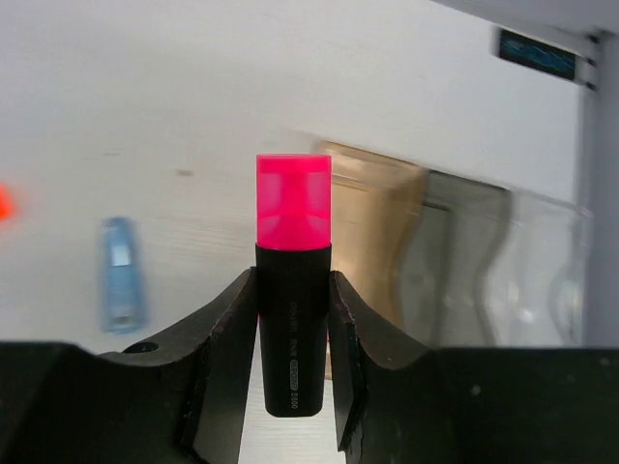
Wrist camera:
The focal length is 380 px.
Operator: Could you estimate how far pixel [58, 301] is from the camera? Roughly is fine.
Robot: 27 cm.
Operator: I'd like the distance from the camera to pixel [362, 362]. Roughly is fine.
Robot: 6 cm.
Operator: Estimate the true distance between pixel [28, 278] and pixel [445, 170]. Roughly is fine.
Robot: 36 cm.
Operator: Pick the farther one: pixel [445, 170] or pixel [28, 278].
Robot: Pixel [445, 170].
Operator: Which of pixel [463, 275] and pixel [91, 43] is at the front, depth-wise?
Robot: Pixel [91, 43].
